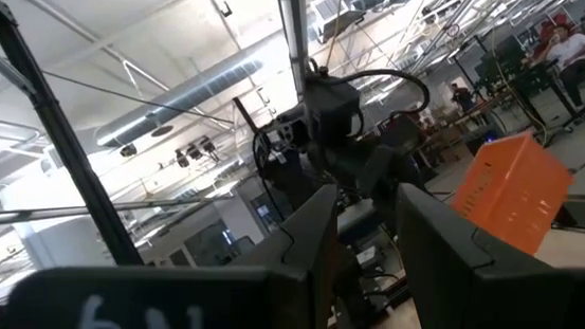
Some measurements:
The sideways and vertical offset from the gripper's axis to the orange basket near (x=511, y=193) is 0.131 meters to the right and 0.080 meters down.
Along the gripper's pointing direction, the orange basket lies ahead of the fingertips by 0.147 meters.
